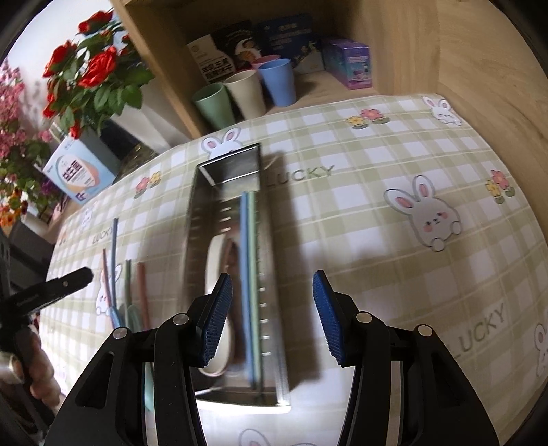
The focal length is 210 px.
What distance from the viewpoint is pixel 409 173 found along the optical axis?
0.727 feet

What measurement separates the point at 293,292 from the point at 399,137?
0.27m

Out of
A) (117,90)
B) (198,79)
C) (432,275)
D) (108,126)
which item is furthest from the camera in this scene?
(108,126)

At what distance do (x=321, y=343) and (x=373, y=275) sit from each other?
0.08m

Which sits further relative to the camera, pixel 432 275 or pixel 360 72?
pixel 360 72

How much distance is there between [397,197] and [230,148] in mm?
274

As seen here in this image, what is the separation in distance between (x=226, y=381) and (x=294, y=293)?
111 mm

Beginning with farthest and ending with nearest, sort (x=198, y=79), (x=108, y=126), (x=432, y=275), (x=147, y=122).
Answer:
(x=108, y=126)
(x=198, y=79)
(x=147, y=122)
(x=432, y=275)

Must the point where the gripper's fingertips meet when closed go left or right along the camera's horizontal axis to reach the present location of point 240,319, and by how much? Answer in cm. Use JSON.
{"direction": "left", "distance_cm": 3.0}

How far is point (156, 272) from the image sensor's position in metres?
0.25

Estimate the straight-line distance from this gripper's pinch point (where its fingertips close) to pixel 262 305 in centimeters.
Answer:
7.7

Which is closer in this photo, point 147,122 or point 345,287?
point 345,287

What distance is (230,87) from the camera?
0.35 metres

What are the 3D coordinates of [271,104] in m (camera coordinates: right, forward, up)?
(0.003, 0.438, 0.290)

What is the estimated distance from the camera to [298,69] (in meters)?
0.50

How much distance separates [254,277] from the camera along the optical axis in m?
0.21

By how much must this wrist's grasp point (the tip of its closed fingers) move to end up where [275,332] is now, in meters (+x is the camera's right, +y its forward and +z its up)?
(0.003, 0.013, -0.040)

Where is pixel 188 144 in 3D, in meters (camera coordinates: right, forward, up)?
(-0.161, 0.374, 0.165)

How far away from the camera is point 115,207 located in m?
0.39

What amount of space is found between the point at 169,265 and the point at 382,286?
25.0cm

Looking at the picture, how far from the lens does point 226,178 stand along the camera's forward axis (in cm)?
30.0

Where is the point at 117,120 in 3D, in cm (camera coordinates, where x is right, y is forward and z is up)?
(-31.3, 30.8, 22.0)

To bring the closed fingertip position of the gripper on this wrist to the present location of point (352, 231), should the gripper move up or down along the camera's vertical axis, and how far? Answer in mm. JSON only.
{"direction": "up", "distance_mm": 33}

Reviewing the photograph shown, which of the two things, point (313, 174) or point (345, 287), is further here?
point (313, 174)

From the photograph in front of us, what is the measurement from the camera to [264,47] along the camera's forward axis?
406 millimetres

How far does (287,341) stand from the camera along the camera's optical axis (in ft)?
0.55

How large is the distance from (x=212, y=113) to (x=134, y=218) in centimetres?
25.6
